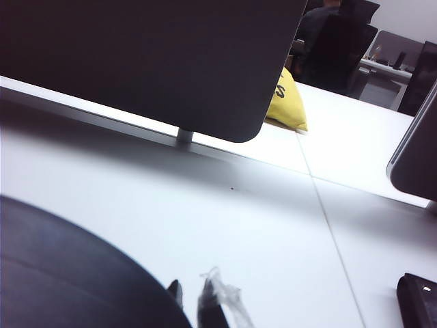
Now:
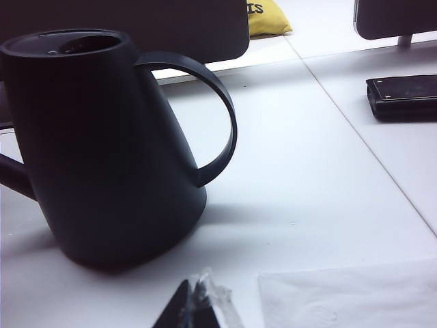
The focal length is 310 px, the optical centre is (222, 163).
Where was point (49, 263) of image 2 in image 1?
out of view
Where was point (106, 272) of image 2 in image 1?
out of view
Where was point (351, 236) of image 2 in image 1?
out of view
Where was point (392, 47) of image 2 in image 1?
[419, 209]
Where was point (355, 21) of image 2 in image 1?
[392, 164]
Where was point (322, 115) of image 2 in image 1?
[331, 307]
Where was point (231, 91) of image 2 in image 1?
[211, 189]
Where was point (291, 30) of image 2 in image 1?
[306, 130]
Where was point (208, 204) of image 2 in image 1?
out of view
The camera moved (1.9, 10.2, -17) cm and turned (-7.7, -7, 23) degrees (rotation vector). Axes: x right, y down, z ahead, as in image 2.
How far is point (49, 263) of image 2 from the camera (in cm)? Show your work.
Match in image 1: out of view, so can't triangulate
Depth by eye ~ 28.3 cm
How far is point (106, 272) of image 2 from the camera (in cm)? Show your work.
Match in image 1: out of view, so can't triangulate
Depth by eye ~ 26.6 cm
